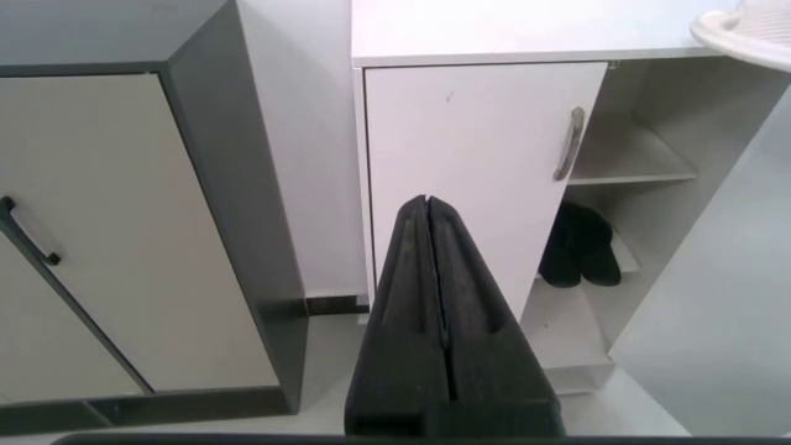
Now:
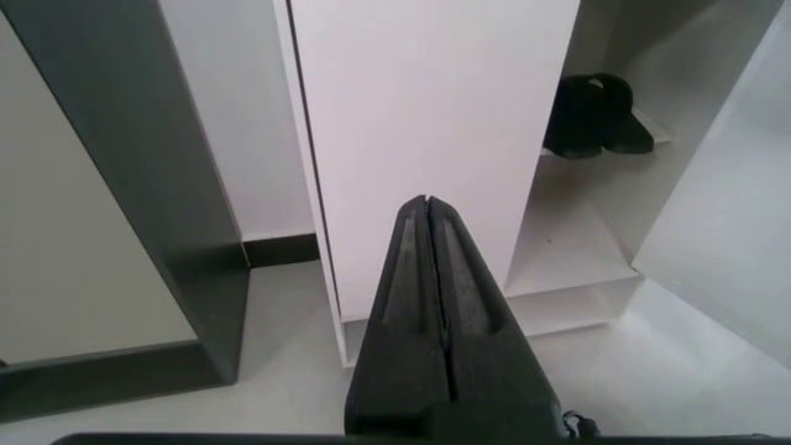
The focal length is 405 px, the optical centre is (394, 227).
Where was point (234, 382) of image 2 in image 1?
[297, 412]
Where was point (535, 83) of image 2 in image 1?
[526, 257]
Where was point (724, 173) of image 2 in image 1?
[671, 309]
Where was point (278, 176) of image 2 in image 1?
[338, 255]
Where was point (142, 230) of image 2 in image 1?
[257, 324]
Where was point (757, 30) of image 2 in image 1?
[691, 221]
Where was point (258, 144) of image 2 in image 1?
[326, 234]
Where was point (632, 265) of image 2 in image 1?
[608, 354]
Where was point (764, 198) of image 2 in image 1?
[695, 334]
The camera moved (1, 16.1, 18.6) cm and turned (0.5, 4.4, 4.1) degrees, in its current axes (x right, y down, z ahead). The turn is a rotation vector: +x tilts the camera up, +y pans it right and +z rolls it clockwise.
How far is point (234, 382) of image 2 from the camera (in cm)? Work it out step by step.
In image 1: (297, 412)
Lens distortion: small
Without the rotation = (297, 412) rotated by (-0.5, -4.4, -4.1) degrees = (277, 428)
Parallax in y = 428 − 382 = 46 px
Pixels from centre = 428 − 227 = 201 px
Depth = (focal length × move down − pixels from centre × move ahead) ÷ parallax = (405 × 16.1 − 201 × 18.6) ÷ 46 = (6520.5 − 3738.6) ÷ 46 = 2781.9 ÷ 46 = 60.5 cm
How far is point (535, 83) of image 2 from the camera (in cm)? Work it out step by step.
In image 1: (526, 257)
Lens distortion: small
Without the rotation = (526, 257) rotated by (-0.5, -4.4, -4.1) degrees = (494, 252)
Parallax in y = 252 − 83 = 169 px
Pixels from centre = 252 − 227 = 25 px
Depth = (focal length × move down − pixels from centre × move ahead) ÷ parallax = (405 × 16.1 − 25 × 18.6) ÷ 169 = (6520.5 − 465) ÷ 169 = 6055.5 ÷ 169 = 35.8 cm
